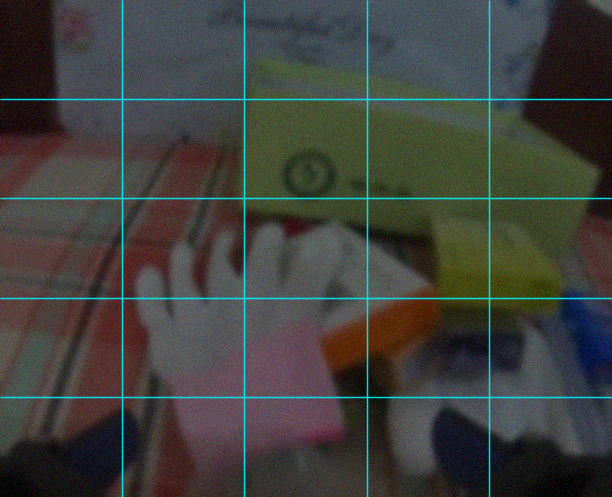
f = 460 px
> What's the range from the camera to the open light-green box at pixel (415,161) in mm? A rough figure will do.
304
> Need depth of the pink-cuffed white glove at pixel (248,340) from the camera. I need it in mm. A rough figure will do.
202
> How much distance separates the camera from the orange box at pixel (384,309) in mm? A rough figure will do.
204
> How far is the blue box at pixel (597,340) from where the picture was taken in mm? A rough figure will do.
232
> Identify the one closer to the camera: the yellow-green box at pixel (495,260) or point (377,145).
yellow-green box at pixel (495,260)
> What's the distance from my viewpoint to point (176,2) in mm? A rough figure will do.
366
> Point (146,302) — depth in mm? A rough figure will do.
247
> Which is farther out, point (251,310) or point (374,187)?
point (374,187)
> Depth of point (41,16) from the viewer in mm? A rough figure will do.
354
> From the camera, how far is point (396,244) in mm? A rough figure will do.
339
